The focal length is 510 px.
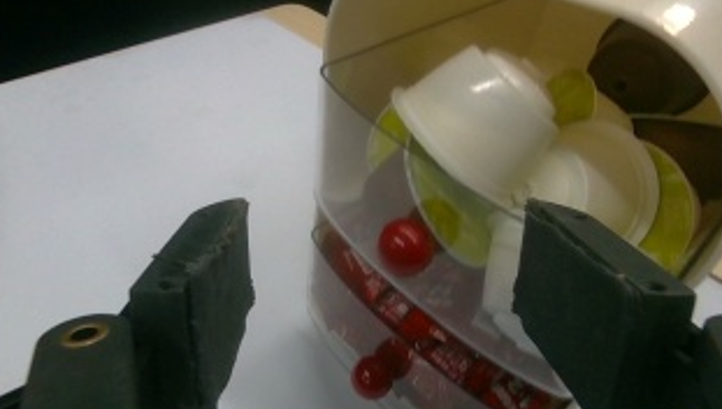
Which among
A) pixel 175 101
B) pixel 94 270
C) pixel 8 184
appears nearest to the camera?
pixel 94 270

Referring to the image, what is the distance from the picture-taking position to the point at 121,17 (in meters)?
0.598

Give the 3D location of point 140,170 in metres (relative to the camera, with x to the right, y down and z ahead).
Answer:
(-0.160, -0.024, 0.359)

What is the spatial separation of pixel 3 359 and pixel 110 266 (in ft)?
0.235

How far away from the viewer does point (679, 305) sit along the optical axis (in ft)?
0.227

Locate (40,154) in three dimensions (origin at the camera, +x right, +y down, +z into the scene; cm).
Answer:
(-23.6, -3.7, 35.8)

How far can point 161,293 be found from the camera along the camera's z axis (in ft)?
0.219

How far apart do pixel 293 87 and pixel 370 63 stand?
0.293 meters

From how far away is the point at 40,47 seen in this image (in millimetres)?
536

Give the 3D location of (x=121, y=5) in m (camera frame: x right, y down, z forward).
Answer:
(-0.289, -0.240, 0.591)

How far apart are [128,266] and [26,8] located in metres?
0.380

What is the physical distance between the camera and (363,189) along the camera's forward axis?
0.575 feet

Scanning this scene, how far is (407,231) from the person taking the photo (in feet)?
0.484

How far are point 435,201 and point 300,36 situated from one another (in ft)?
1.440

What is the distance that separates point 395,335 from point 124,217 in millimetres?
211

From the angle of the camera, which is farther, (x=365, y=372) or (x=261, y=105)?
(x=261, y=105)

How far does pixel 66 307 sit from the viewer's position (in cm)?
27.3

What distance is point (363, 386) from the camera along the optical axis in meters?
0.204

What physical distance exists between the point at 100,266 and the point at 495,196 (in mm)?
247

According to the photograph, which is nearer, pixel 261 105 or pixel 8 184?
pixel 8 184

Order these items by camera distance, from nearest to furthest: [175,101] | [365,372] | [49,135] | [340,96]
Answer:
[340,96]
[365,372]
[49,135]
[175,101]

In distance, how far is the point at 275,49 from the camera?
1.666 ft

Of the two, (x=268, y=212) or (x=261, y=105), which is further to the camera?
(x=261, y=105)
